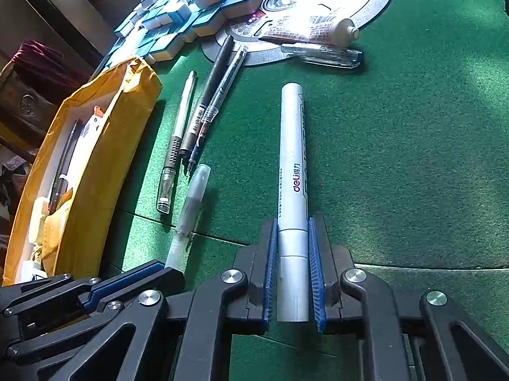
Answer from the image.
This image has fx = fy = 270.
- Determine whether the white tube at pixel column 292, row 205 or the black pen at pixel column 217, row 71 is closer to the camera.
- the white tube
